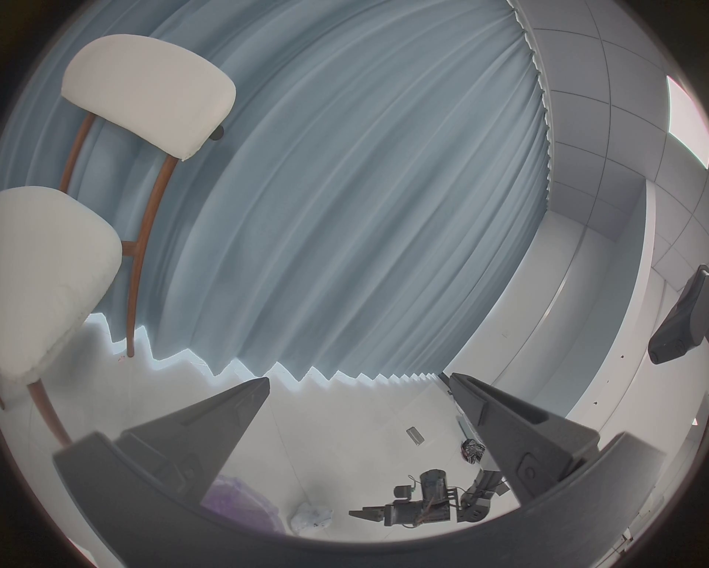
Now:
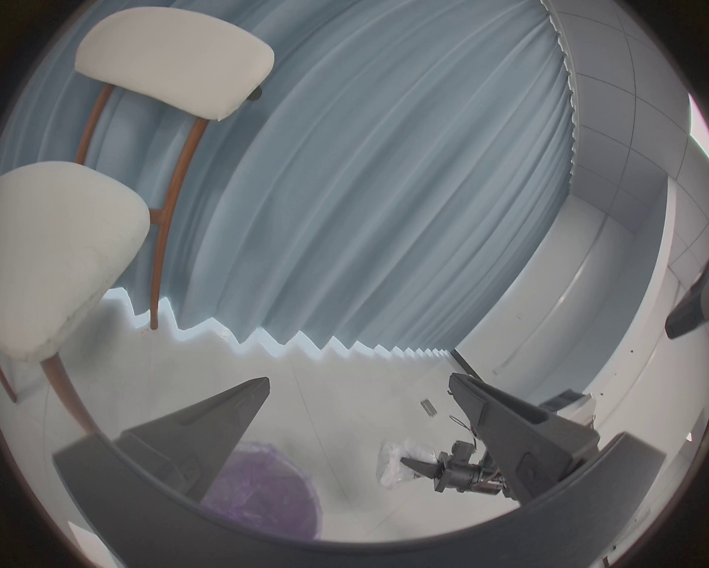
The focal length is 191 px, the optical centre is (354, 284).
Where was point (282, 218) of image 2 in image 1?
[252, 252]
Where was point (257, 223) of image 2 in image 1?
[229, 256]
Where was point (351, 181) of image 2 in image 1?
[322, 213]
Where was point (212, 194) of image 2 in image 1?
[184, 228]
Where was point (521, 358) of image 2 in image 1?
[510, 376]
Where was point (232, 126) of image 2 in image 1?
[205, 160]
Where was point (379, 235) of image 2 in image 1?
[353, 265]
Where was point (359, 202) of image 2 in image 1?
[330, 234]
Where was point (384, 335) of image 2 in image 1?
[366, 363]
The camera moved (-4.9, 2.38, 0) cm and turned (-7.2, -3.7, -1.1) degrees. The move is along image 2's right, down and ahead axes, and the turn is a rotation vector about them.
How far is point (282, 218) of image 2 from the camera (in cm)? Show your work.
Same point in image 1: (252, 252)
Lens distortion: too large to triangulate
Depth ~ 48.0 cm
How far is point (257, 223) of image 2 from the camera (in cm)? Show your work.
Same point in image 1: (229, 256)
Lens distortion: too large to triangulate
Depth ~ 49.3 cm
